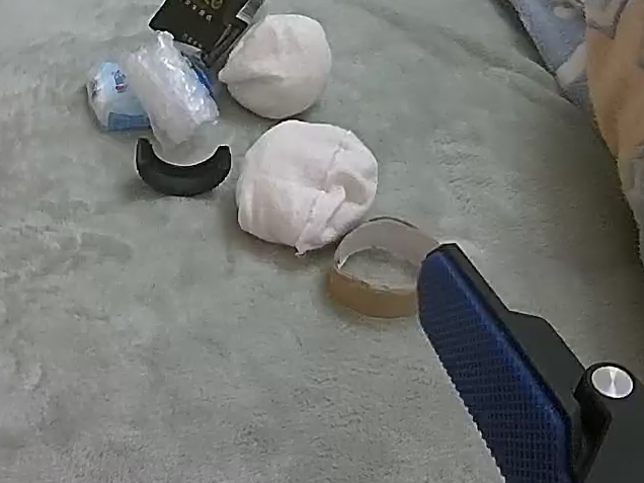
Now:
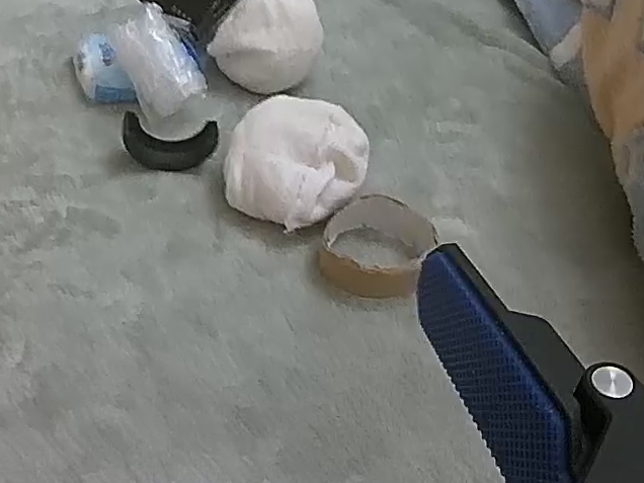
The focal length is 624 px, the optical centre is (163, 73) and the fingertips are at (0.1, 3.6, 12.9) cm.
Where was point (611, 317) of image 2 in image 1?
[616, 327]
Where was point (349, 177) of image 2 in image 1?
[359, 200]
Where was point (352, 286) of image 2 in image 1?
[363, 306]
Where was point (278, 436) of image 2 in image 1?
[289, 453]
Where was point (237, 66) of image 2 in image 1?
[248, 92]
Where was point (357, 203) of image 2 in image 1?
[367, 225]
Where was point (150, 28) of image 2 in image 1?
[162, 56]
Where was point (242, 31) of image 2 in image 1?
[252, 58]
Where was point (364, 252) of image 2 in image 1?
[374, 273]
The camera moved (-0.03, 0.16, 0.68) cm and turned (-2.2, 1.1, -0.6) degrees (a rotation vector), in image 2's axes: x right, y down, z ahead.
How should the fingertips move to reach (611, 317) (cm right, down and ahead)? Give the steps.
Same point in image 1: (616, 327)
Lens distortion: too large to triangulate
Estimated depth ≈ 22.5 cm
Right of the camera ≈ 21.5 cm
Down from the camera ≈ 11.8 cm
Offset = (right, down, depth) − fingertips = (21.5, 11.8, 22.5) − (0.1, 3.6, 12.9) = (21.4, 8.2, 9.6) cm
Would the fingertips close on that exact spot? no
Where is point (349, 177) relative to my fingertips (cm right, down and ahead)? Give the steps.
Same point in image 1: (359, 200)
Lens distortion: small
Without the rotation = (359, 200) rotated by (2.2, -1.1, 0.6) degrees = (343, 177)
Shift in x = 343 − 349 = -6 px, too small to triangulate
Estimated depth ≈ 28.2 cm
Right of the camera ≈ 8.8 cm
Down from the camera ≈ 4.9 cm
Offset = (right, down, depth) − fingertips = (8.8, 4.9, 28.2) − (0.1, 3.6, 12.9) = (8.7, 1.3, 15.3) cm
Would the fingertips close on that exact spot? no
